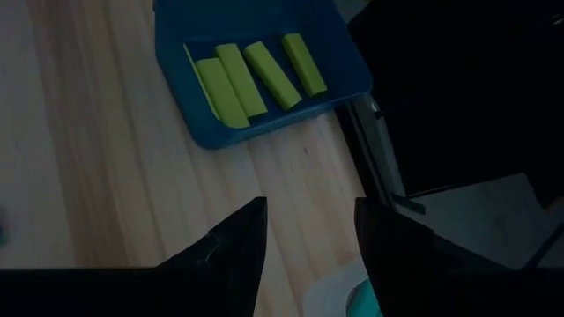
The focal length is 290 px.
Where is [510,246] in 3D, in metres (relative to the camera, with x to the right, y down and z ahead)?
(1.713, 0.650, 2.150)

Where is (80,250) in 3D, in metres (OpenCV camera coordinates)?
(-0.134, 0.059, 0.186)

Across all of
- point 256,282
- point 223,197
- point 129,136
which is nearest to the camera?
point 256,282

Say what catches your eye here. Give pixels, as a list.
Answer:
- blue bin (256,132)

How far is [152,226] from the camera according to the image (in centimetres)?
21.2

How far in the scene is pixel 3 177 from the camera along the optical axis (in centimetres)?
17.7

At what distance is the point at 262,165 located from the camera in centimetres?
27.6

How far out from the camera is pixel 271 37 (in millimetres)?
318

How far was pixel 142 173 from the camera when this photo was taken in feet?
0.72

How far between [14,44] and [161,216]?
159 mm

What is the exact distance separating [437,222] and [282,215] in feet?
5.91

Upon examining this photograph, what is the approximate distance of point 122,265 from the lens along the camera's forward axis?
19.6cm

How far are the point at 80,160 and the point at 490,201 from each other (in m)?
2.67

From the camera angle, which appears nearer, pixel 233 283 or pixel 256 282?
pixel 233 283

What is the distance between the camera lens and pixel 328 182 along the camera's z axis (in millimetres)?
312

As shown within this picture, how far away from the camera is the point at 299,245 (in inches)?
10.68

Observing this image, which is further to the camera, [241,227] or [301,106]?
[301,106]

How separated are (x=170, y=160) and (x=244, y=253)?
7.25 inches
